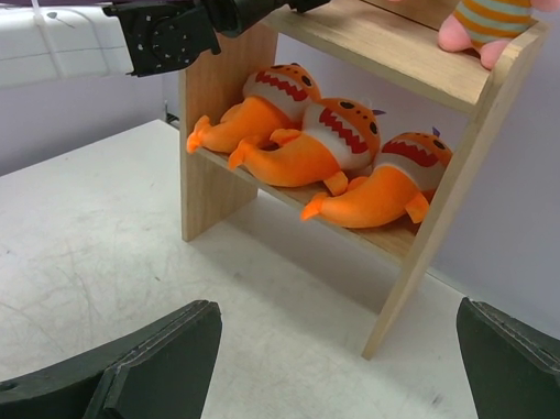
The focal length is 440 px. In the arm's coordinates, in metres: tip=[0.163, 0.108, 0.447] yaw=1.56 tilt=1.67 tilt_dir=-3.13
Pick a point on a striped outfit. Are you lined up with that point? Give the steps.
Striped outfit: pixel (493, 12)
Where the gripper would land, going straight down: below the image
Offset right in the image ≈ 0.170 m
Offset up in the image ≈ 0.416 m
Image right, in the arm's axes = (cos(yaw), sin(yaw)) = (cos(1.56), sin(1.56)) = (0.011, 1.000)
Image up, in the arm's axes = (-sin(yaw), cos(yaw)) = (-1.000, 0.011)
Move = offset right × image right + offset up × image up = 0.170 × (0.011, 1.000) + 0.416 × (-1.000, 0.011) = (-0.414, 0.175) m
Goal = tip + move = (0.163, 0.108) + (-0.414, 0.175) = (-0.251, 0.283) m
Distance to move = √((-0.414)² + 0.175²) = 0.449 m
Lined up (within 0.02 m)? 0.449 ≥ 0.02, so no
